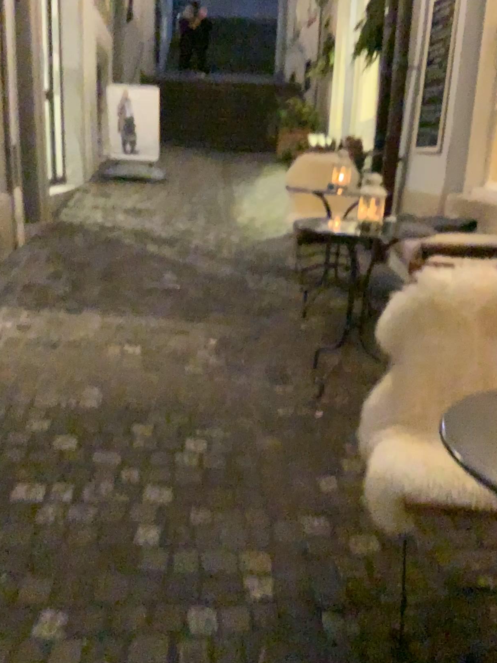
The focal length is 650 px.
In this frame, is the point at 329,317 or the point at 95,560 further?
the point at 329,317

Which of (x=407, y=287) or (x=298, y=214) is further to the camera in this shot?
(x=298, y=214)

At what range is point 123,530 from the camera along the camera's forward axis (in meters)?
1.94

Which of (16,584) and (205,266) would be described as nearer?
(16,584)

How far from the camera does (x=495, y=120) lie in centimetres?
400

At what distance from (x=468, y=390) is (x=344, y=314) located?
4.33ft

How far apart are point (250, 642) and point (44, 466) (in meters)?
0.98

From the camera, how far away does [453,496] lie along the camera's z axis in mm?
1403

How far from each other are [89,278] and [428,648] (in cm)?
319

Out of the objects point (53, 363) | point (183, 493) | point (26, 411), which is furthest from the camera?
point (53, 363)

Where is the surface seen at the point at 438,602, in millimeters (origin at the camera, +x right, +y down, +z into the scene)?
(514, 735, 1752)

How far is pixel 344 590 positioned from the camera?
1787 millimetres

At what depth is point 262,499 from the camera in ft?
7.05

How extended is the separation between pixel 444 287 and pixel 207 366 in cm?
158

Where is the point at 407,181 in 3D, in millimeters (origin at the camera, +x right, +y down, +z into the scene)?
(1209, -1137, 4917)

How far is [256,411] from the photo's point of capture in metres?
2.72

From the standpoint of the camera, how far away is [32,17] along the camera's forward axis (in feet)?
15.8

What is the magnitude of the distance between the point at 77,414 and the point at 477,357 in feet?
5.09

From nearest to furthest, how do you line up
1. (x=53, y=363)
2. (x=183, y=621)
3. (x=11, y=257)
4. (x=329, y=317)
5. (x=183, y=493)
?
(x=183, y=621), (x=183, y=493), (x=53, y=363), (x=329, y=317), (x=11, y=257)

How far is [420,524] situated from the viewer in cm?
188

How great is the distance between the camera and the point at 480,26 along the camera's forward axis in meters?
3.80

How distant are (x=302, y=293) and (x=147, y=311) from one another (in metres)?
1.06

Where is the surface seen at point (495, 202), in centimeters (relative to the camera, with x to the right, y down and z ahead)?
(137, -71, 358)
